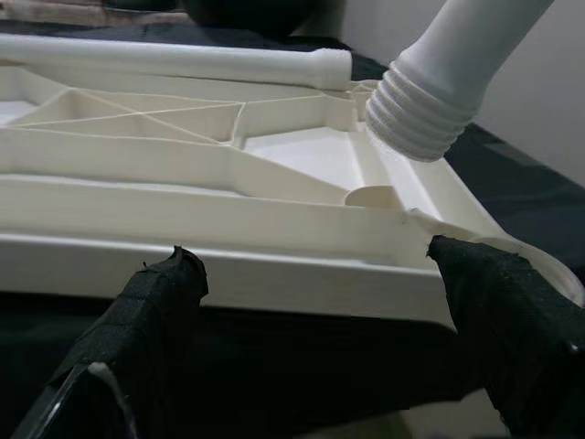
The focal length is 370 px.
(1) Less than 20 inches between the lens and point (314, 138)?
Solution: Yes
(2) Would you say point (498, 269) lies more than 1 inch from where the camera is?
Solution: Yes
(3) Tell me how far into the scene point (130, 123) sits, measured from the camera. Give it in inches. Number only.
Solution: 9.6
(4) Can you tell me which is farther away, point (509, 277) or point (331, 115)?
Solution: point (331, 115)
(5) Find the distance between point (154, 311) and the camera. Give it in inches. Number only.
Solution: 2.9
